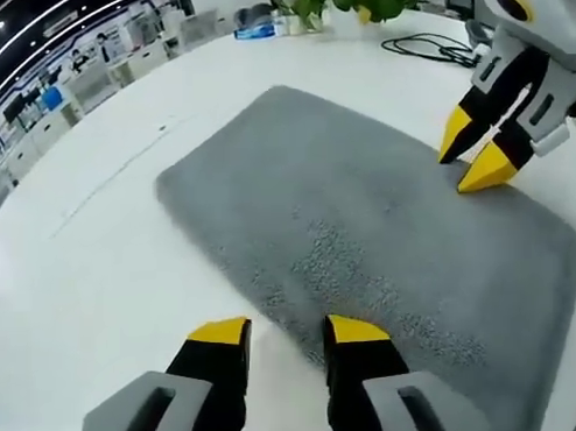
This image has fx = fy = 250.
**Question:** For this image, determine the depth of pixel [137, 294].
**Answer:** 16.2 centimetres

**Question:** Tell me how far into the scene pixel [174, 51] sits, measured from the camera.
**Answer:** 205.3 centimetres

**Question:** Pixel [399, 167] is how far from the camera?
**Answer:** 18.6 centimetres

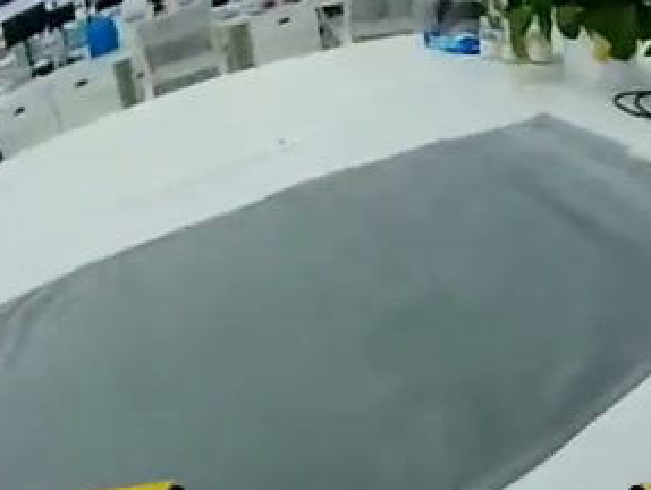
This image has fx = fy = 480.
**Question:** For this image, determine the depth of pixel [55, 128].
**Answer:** 236.1 centimetres

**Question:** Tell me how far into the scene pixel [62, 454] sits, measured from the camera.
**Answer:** 25.0 centimetres

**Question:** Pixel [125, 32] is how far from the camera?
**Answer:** 277.8 centimetres

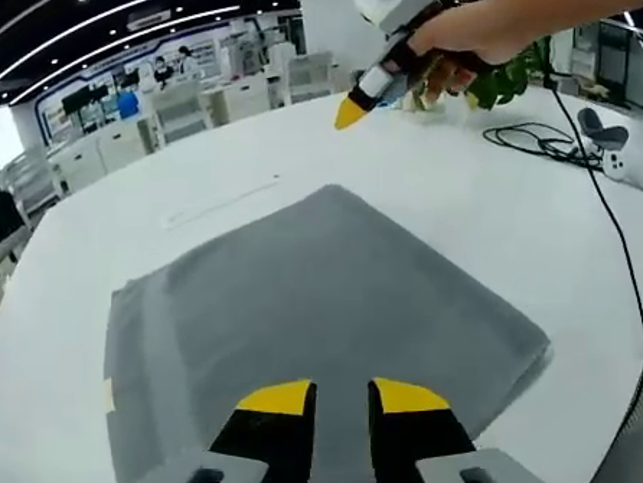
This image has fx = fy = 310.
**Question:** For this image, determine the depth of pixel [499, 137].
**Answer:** 59.8 centimetres

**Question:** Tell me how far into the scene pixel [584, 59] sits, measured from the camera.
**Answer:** 355.8 centimetres

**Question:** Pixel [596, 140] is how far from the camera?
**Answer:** 50.1 centimetres

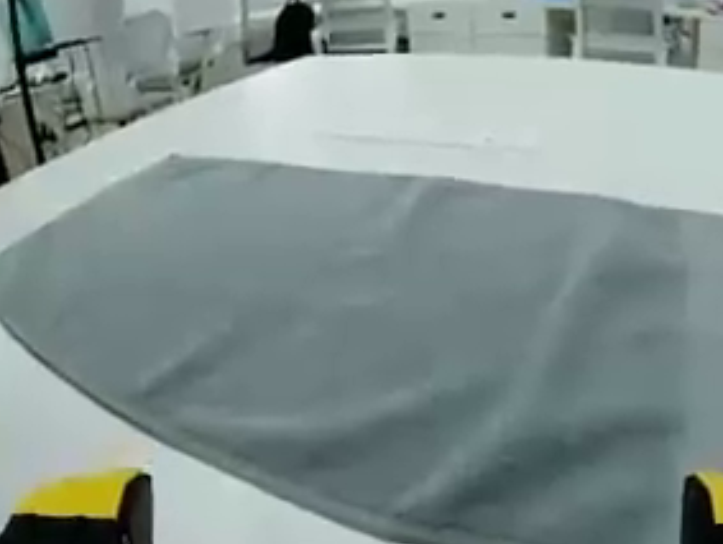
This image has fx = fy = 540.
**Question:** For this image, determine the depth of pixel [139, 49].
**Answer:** 330.6 centimetres

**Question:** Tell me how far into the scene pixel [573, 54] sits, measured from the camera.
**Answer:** 242.0 centimetres

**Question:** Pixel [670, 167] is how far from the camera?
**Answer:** 48.4 centimetres

